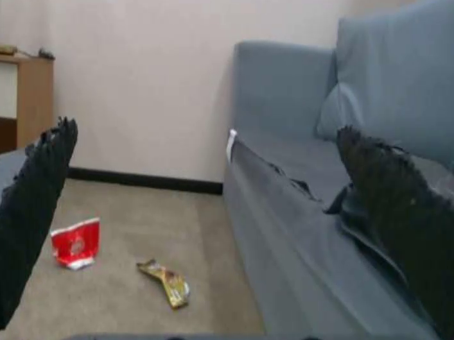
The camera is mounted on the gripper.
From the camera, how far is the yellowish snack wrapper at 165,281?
88.3 centimeters.
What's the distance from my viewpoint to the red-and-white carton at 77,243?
About 94.8 centimeters from the camera.
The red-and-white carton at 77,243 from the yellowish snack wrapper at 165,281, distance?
About 28.7 centimeters.
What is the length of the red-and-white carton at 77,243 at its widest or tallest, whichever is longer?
Maybe 14.4 centimeters.
